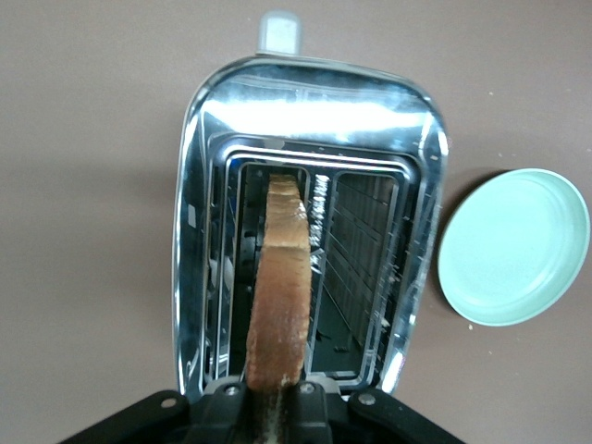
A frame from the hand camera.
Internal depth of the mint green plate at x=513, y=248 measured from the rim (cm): 1.9
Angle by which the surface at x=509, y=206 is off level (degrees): 6
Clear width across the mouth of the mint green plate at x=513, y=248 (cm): 18.4
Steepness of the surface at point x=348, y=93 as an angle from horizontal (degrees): 6
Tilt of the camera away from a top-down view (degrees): 18
